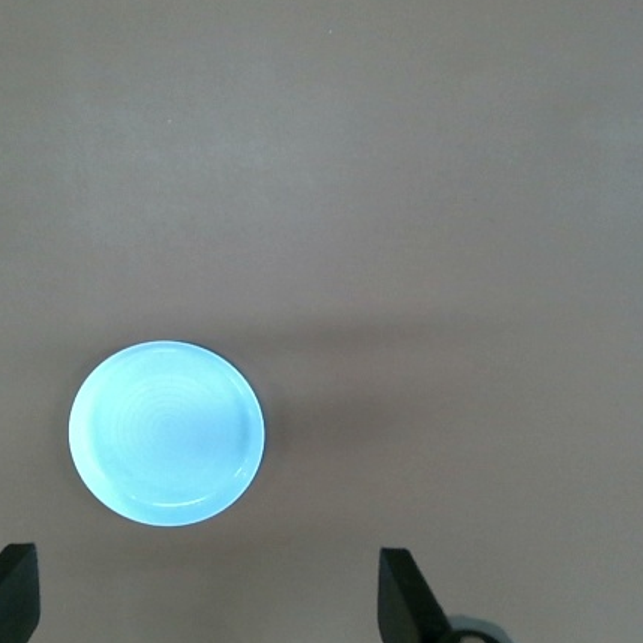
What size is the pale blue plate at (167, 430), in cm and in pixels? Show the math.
Physical span ~ 18.5 cm
Opposite edges: (69, 433), (263, 433)
Span in the image = 263 - 69 = 194 px
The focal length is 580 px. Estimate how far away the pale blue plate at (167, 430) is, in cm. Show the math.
Distance = focal length * physical span / span in the image = 580 * 18.5 / 194 = 55.3 cm
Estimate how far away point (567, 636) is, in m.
0.622
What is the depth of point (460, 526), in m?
0.595
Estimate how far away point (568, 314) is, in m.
0.557
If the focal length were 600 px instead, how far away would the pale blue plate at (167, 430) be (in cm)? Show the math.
Distance = focal length * physical span / span in the image = 600 * 18.5 / 194 = 57.2 cm
